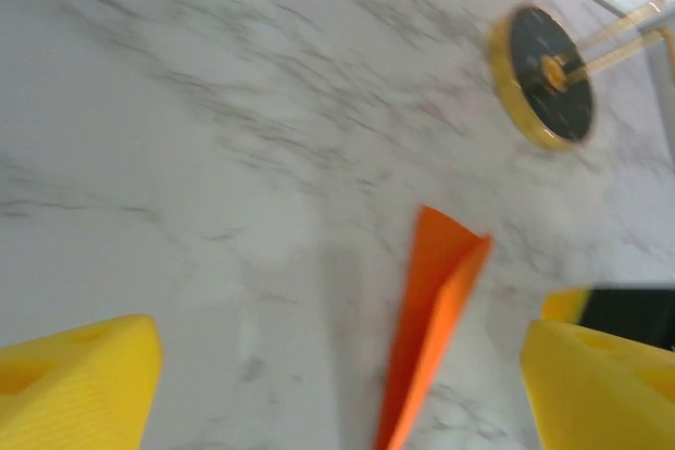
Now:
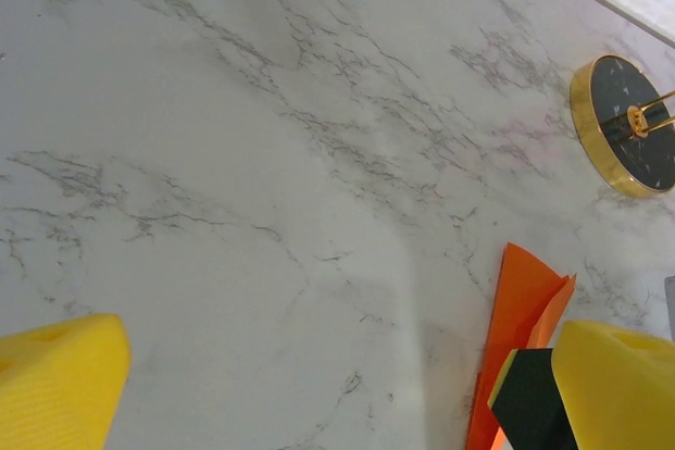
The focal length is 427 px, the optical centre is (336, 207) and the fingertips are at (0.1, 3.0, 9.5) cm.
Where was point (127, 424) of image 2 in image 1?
out of view
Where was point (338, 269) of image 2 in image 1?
[229, 247]
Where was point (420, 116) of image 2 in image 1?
[322, 74]
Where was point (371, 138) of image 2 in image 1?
[265, 100]
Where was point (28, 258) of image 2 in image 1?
out of view
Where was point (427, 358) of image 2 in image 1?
[335, 334]
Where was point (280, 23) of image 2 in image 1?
out of view
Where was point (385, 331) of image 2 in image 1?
[287, 310]
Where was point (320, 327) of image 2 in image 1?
[208, 314]
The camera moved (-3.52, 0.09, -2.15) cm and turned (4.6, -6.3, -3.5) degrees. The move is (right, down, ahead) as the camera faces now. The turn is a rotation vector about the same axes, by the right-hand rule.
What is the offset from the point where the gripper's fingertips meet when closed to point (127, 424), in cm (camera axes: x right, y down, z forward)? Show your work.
In image 1: out of view, so can't triangulate
Depth by eye: about 18.6 cm
Right of the camera: about -9.2 cm
Down from the camera: about 9.6 cm
From the fingertips = (right, down, depth) - fingertips = (-9.2, 9.6, 18.6) - (0.1, 3.0, 9.5) = (-9.3, 6.6, 9.1) cm
Between the fingers? no
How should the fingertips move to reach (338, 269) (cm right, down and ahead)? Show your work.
In image 1: (229, 247)
Lens distortion: small
Corrected for the turn = (229, 247) rotated by (-4.6, 6.3, 3.5) degrees = (274, 276)
Shift in x = 274 - 338 = -64 px
Pixels from centre = 274 - 336 = -62 px
Depth = (focal length * move right - pixels from centre * move ahead) / shift = (427 * (-3.52) - (-62) * (-2.15)) / (-64) = (-1503.04 - 133.3) / (-64) = -1636.34 / (-64) = 25.6 cm
Right of the camera = (x - centre x) * depth / focal length = (338 - 336) * 25.6 / 427 = 0.1 cm
Down from the camera = (y - centre y) * depth / focal length = (269 - 207) * 25.6 / 427 = 3.7 cm
From the fingertips = (right, down, depth) - fingertips = (0.1, 3.7, 25.6) - (0.1, 3.0, 9.5) = (0.0, 0.7, 16.1) cm
Between the fingers? no
